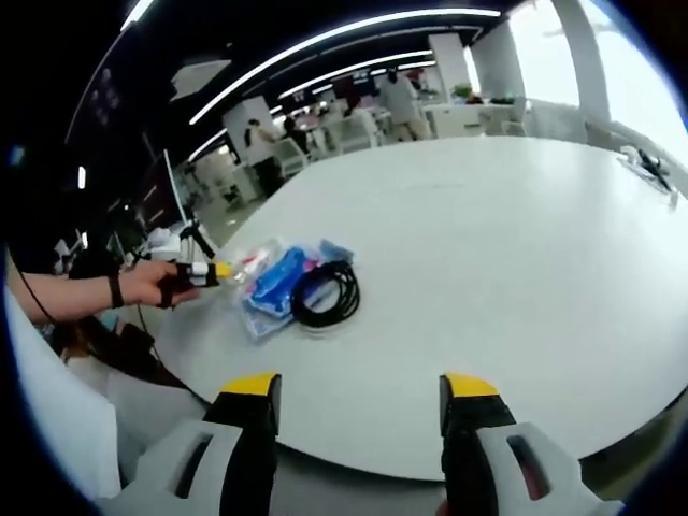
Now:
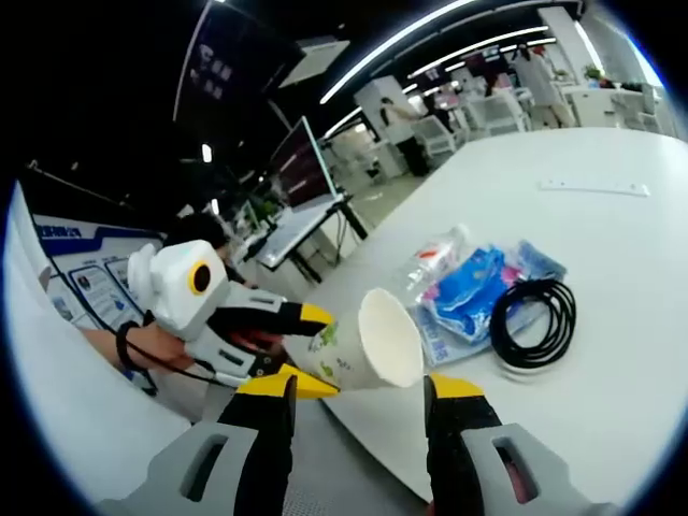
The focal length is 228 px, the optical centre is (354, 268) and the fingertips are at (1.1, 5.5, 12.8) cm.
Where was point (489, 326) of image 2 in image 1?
[292, 302]
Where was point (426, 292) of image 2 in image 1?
[247, 288]
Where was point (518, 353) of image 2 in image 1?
[316, 318]
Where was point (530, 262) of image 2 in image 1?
[325, 252]
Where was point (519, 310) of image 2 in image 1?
[316, 288]
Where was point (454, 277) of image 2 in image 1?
[268, 273]
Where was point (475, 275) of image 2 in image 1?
[282, 269]
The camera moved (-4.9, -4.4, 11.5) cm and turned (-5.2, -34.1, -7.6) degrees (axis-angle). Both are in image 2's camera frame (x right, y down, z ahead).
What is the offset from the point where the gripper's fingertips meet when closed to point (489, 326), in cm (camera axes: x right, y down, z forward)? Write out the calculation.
Same point in image 1: (292, 302)
Lens distortion: too large to triangulate
Estimated depth ≈ 21.9 cm
Right of the camera ≈ 15.2 cm
Down from the camera ≈ 6.6 cm
From the fingertips = (right, down, depth) - fingertips = (15.2, 6.6, 21.9) - (1.1, 5.5, 12.8) = (14.1, 1.1, 9.1) cm
Would closing now pinch that exact spot? no
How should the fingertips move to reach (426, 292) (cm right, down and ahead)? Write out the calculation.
Same point in image 1: (247, 288)
Lens distortion: too large to triangulate
Estimated depth ≈ 31.0 cm
Right of the camera ≈ 10.1 cm
Down from the camera ≈ 3.5 cm
From the fingertips = (right, down, depth) - fingertips = (10.1, 3.5, 31.0) - (1.1, 5.5, 12.8) = (9.0, -2.0, 18.2) cm
Would closing now pinch that exact spot? no
